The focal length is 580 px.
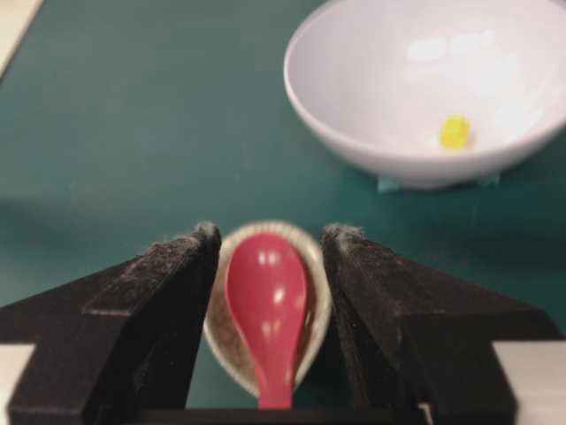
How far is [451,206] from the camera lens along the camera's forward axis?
0.31 m

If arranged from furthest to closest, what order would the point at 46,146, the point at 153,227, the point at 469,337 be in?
the point at 46,146 → the point at 153,227 → the point at 469,337

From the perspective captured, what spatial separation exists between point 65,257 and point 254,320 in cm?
14.2

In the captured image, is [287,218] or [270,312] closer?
[270,312]

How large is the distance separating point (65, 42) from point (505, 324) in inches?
20.08

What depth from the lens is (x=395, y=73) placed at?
1.196 ft

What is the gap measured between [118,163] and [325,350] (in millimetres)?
201

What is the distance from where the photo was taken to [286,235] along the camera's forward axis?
0.29 metres

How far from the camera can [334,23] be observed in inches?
13.57

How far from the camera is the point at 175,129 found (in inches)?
15.74

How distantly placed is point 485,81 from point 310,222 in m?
0.14

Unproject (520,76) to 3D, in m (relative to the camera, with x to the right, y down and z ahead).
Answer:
(0.139, -0.083, 0.332)

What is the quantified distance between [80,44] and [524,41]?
362mm

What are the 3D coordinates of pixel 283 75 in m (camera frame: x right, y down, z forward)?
(0.003, -0.106, 0.419)

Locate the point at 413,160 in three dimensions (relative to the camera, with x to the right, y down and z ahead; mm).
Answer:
(60, -27, 257)

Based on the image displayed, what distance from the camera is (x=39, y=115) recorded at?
1.443 feet

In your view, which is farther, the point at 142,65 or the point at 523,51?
the point at 142,65

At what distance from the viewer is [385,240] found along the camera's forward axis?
30.6 cm

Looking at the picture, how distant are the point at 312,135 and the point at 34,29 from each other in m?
0.32

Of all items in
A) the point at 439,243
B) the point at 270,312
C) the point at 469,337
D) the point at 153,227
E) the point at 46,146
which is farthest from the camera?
the point at 46,146

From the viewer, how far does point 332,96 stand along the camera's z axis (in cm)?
34.2

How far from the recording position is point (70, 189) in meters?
0.38
